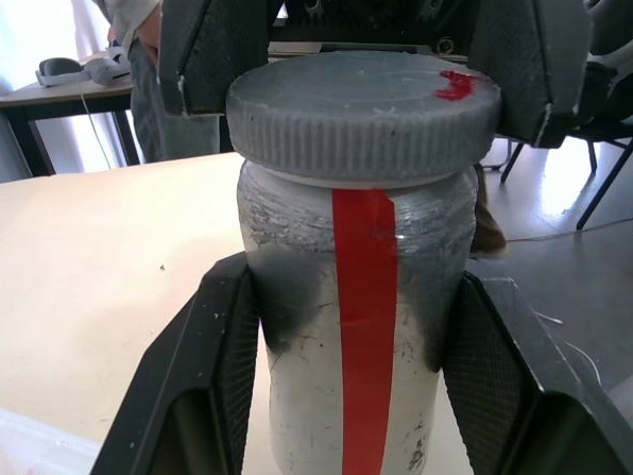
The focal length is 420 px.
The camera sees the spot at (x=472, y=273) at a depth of 7.9 cm.
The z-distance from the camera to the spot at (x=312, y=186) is 6.4 cm.
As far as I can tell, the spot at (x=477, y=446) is 7.3 cm from the camera.
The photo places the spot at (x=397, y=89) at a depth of 6.6 cm.
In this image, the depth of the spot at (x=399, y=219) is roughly 6.4 cm.
